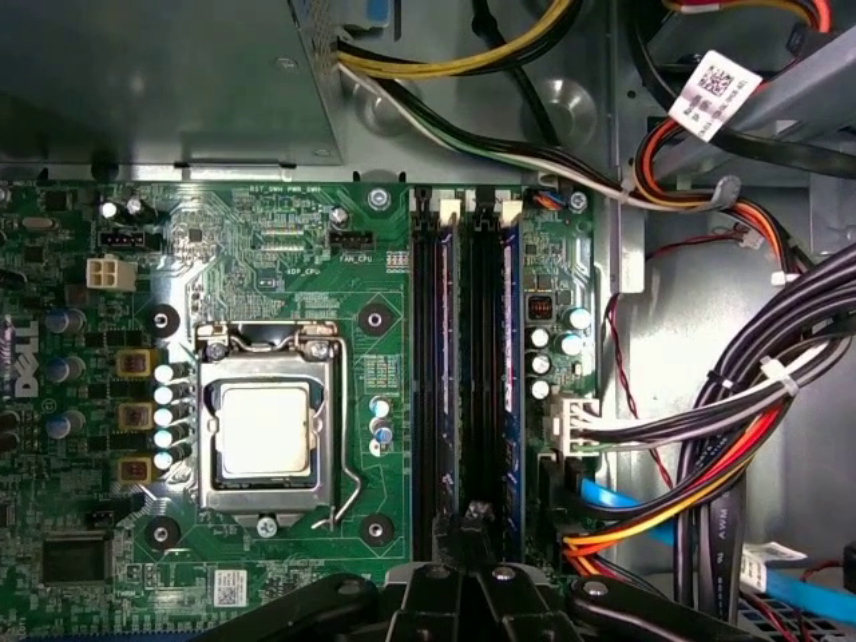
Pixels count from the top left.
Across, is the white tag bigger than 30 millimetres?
no
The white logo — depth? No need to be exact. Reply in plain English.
The white logo sits 183 millimetres from the camera.
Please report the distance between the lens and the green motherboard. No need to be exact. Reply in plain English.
The z-distance from the camera to the green motherboard is 189 millimetres.
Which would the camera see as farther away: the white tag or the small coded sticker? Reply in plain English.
Of the white tag and the small coded sticker, the more distant from the viewpoint is the small coded sticker.
